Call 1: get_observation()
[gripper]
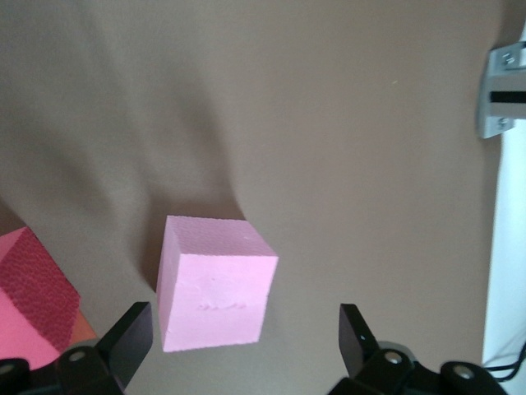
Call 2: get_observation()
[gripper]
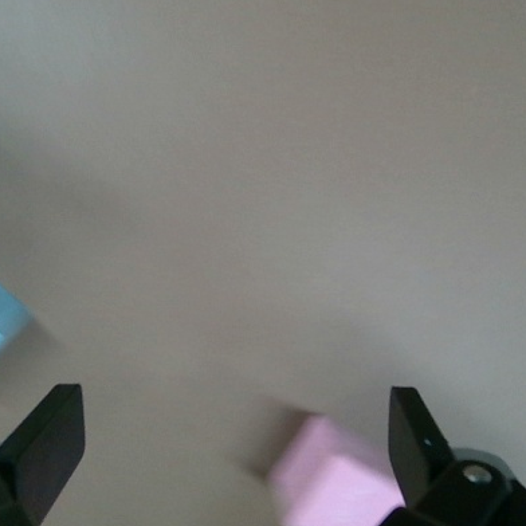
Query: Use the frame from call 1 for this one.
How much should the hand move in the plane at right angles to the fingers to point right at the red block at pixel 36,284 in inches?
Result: 4.4 in to the left / 0.7 in up
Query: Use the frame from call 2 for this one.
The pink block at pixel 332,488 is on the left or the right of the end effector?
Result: right
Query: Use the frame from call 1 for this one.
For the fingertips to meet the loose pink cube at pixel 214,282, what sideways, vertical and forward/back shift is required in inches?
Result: 0.7 in to the left / 0.6 in up / 0.7 in forward
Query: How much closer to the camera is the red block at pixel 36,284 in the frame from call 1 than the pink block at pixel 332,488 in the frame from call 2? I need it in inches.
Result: 6.7 in
